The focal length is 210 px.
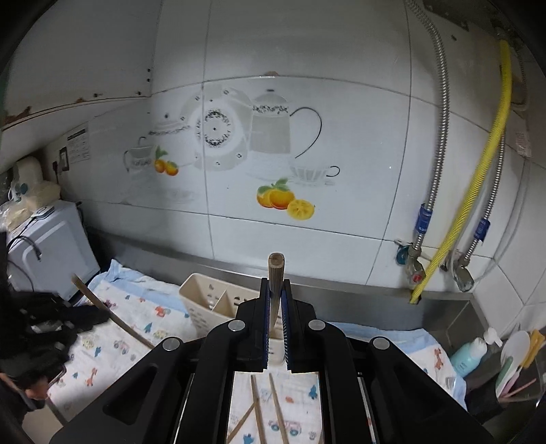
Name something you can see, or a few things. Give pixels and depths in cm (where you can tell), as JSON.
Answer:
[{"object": "holder", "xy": [205, 301], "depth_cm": 38.7}, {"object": "yellow hose", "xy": [478, 178]}, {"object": "white microwave", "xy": [51, 253]}, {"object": "blue bottle", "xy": [468, 355]}]

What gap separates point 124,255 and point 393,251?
2.248 ft

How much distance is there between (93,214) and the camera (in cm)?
50.9

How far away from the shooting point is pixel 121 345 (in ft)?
1.081

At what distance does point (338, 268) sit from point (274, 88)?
34.0 centimetres

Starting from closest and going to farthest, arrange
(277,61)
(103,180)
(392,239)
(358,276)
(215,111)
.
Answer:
(277,61) < (215,111) < (392,239) < (358,276) < (103,180)

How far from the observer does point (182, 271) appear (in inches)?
18.08

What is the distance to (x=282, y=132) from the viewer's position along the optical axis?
295 mm

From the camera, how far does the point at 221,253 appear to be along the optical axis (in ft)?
1.447

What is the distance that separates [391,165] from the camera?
27.7cm

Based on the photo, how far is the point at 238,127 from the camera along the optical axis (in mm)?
305

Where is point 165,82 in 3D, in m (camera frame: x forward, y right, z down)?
(0.279, -0.199, -0.280)

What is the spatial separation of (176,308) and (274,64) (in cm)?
53.9

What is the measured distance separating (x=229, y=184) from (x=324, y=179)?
0.163m

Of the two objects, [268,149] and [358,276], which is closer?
[268,149]

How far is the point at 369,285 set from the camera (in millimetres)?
394

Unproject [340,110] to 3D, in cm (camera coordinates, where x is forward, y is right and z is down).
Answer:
(25.9, 9.9, -17.8)

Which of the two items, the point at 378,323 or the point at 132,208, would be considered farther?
the point at 132,208
